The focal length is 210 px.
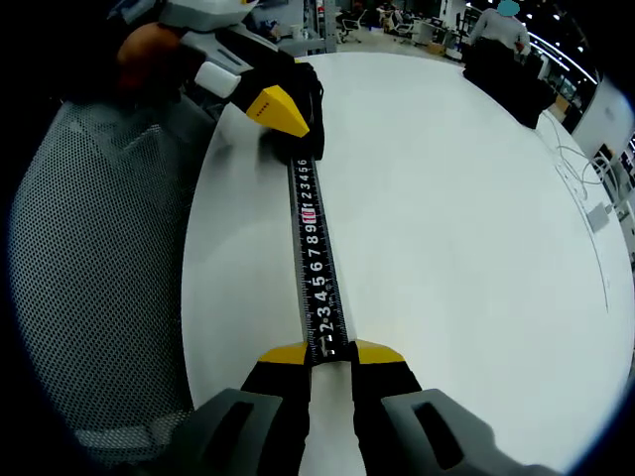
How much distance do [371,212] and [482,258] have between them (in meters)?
0.11

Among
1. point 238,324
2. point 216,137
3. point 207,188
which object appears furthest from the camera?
point 216,137

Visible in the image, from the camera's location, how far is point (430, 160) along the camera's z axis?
18.9 cm

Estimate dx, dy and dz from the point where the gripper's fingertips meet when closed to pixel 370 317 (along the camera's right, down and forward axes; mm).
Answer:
(26, -12, 8)

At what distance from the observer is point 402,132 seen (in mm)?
208

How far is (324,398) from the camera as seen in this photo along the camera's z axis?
0.367 feet

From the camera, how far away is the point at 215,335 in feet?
0.43

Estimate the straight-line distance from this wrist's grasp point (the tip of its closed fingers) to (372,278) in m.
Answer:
0.05

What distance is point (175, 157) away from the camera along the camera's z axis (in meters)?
0.19

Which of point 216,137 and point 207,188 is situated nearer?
point 207,188

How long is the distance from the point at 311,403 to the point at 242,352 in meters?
0.06

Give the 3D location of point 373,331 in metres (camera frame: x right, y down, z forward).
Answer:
(0.032, 0.058, 0.129)

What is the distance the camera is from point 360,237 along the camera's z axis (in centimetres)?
15.7

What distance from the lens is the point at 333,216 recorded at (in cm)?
16.6

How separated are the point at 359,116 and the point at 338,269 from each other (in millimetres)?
193

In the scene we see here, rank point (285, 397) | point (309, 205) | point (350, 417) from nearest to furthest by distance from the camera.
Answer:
point (285, 397), point (350, 417), point (309, 205)

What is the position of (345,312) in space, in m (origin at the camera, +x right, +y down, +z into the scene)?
(0.013, 0.046, 0.136)

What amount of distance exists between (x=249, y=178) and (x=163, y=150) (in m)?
0.12

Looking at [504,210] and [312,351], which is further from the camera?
[504,210]

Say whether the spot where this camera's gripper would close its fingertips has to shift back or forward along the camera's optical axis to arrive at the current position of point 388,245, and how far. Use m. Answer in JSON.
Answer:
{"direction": "forward", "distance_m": 0.028}

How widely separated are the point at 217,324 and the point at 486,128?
0.42m

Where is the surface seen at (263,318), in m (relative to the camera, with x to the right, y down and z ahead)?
(-0.043, 0.052, 0.136)

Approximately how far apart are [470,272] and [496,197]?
0.335 feet

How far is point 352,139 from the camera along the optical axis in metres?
0.20

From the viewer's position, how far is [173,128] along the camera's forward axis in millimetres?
184

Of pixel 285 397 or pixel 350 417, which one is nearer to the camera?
pixel 285 397

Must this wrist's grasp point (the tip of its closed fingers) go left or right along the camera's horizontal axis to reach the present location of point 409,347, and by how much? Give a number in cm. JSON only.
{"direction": "right", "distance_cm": 5.3}
